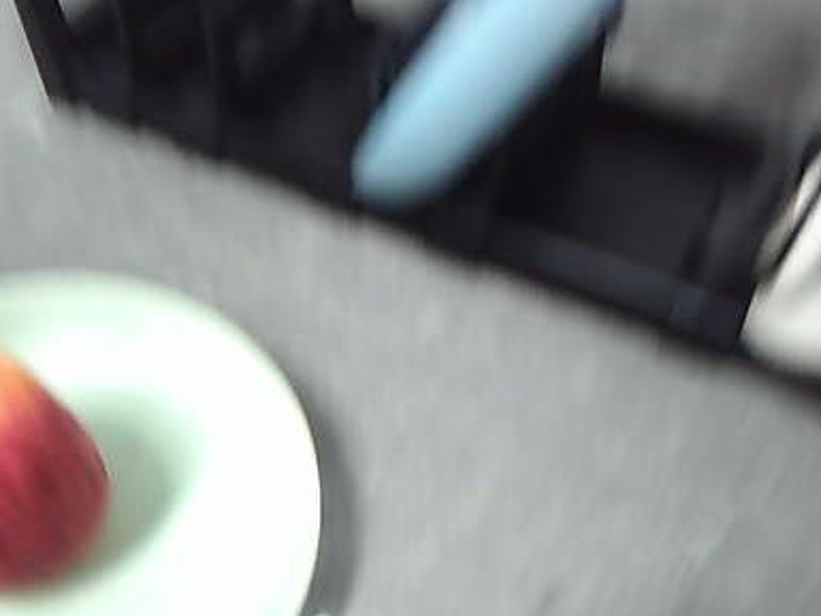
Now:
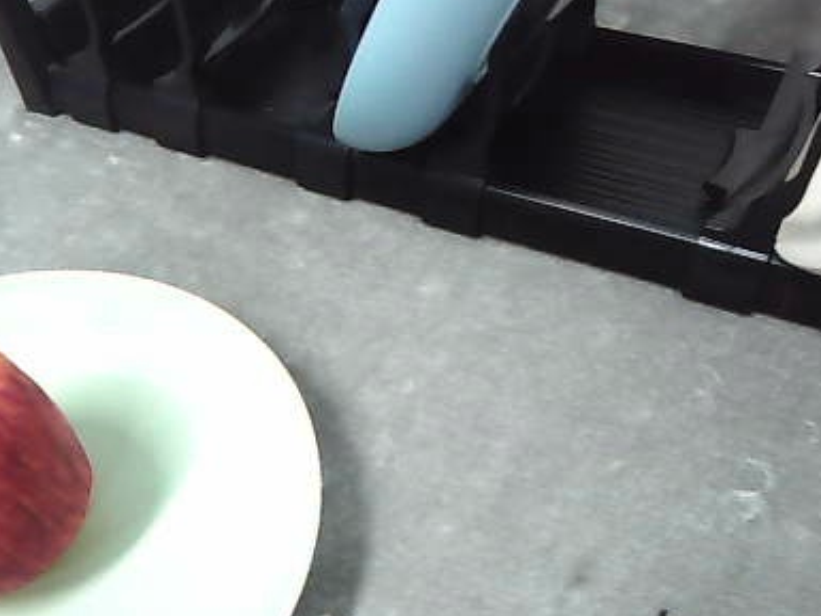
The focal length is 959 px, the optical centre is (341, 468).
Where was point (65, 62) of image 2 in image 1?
[90, 61]
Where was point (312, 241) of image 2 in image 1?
[320, 262]
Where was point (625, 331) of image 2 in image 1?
[604, 376]
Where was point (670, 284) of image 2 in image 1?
[647, 339]
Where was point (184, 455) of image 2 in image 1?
[193, 465]
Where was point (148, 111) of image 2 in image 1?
[169, 116]
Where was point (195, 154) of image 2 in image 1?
[212, 161]
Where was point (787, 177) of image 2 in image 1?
[763, 245]
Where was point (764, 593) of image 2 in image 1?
out of view
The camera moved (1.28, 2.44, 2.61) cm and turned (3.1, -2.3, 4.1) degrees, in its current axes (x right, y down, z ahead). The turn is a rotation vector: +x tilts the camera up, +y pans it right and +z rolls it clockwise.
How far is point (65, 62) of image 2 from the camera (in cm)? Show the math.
Match in image 1: (90, 61)
Lens distortion: small
Without the rotation = (90, 61) rotated by (-3.1, 2.3, -4.1) degrees = (110, 141)
Disparity in y = 141 - 62 = 79 px
Pixels from centre = 141 - 468 = -327 px
Depth = (focal length · move down - pixels from centre · move ahead) / disparity = (959 · 2.44 - (-327) · 2.61) / 79 = (2339.96 - (-853.47)) / 79 = 3193.43 / 79 = 40.4 cm
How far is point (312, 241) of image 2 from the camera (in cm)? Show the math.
Match in image 1: (320, 262)
Lens distortion: small
Without the rotation = (320, 262) rotated by (-3.1, 2.3, -4.1) degrees = (346, 316)
Disparity in y = 316 - 241 = 75 px
Pixels from centre = 316 - 468 = -152 px
Depth = (focal length · move down - pixels from centre · move ahead) / disparity = (959 · 2.44 - (-152) · 2.61) / 75 = (2339.96 - (-396.72)) / 75 = 2736.68 / 75 = 36.5 cm
